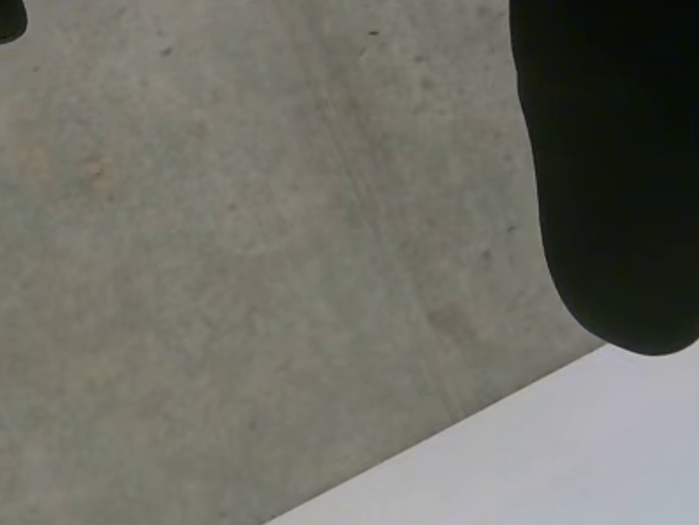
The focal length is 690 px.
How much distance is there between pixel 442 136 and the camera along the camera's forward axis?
759 millimetres

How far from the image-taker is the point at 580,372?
80.1 cm

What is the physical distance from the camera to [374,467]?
768 millimetres

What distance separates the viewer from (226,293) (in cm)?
71.1

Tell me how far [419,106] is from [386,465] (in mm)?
386

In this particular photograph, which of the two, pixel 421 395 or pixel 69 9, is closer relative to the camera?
pixel 69 9

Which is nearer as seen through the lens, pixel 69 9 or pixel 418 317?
pixel 69 9

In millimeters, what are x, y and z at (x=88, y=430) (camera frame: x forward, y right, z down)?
(686, -262, 170)

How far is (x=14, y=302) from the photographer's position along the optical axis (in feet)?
2.143

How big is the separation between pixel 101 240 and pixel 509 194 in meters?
0.443

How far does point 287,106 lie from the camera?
70.9cm

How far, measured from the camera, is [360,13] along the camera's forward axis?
0.721 metres

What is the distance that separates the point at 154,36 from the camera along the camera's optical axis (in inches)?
26.14

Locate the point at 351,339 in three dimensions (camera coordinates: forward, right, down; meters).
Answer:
(0.752, 0.001, 0.081)

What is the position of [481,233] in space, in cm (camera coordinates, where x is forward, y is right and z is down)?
(78.2, 14.4, -3.3)

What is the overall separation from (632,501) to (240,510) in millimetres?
373

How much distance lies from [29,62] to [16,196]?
5.21 inches

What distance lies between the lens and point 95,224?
2.189ft

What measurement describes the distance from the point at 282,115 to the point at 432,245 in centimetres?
21.6

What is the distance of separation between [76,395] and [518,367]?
18.81 inches
